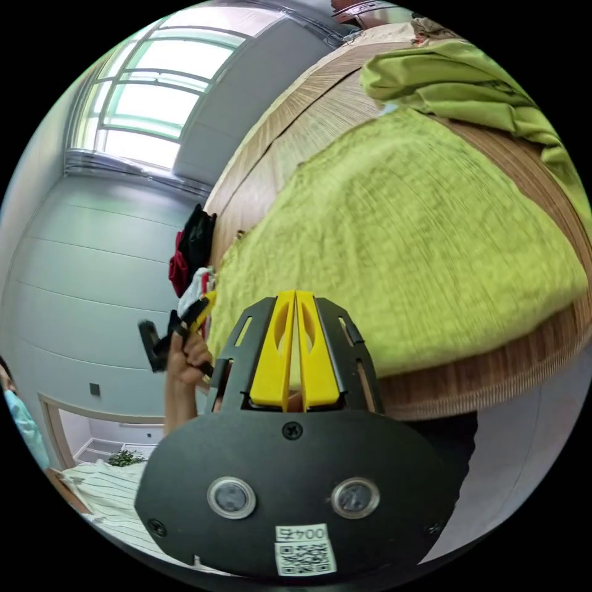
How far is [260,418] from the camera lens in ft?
0.161

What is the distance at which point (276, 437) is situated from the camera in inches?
1.72
